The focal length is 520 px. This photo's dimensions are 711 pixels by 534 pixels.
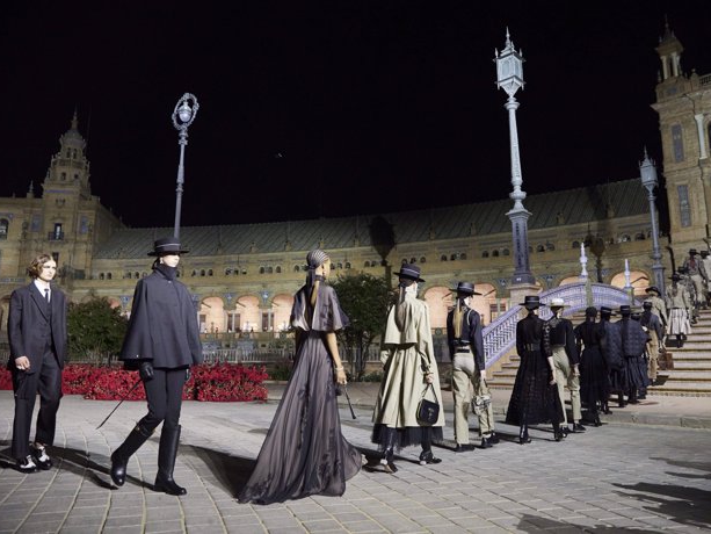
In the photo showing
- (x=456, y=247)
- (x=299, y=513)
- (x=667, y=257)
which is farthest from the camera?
(x=456, y=247)

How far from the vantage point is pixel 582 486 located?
14.7ft

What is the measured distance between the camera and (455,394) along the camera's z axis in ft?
21.2

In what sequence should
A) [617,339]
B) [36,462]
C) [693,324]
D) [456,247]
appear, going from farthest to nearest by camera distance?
[456,247]
[693,324]
[617,339]
[36,462]

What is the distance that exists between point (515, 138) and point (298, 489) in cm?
1450

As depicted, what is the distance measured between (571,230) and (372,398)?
125 ft

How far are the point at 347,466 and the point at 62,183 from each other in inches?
2625

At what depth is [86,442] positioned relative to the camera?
6.64 meters

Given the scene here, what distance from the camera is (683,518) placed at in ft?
11.8

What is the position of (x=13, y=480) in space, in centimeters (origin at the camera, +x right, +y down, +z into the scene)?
(-301, 188, 468)

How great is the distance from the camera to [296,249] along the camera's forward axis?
57884 millimetres

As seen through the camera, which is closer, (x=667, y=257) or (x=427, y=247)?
(x=667, y=257)

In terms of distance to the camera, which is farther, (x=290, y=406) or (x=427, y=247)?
(x=427, y=247)

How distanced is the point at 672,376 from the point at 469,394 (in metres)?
8.50

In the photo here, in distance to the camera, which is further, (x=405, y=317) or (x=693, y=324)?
(x=693, y=324)

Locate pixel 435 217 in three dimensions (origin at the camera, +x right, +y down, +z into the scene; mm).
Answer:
(8798, -5398, 56694)

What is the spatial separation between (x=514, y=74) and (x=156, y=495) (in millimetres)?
16072

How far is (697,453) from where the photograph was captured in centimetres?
603

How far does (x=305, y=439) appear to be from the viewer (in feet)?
14.1

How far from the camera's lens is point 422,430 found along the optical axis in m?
5.46

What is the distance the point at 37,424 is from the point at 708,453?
7375 millimetres

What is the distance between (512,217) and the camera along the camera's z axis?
53.4ft

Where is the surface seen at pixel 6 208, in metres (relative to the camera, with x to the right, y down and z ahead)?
(-39.49, -6.63, 60.12)
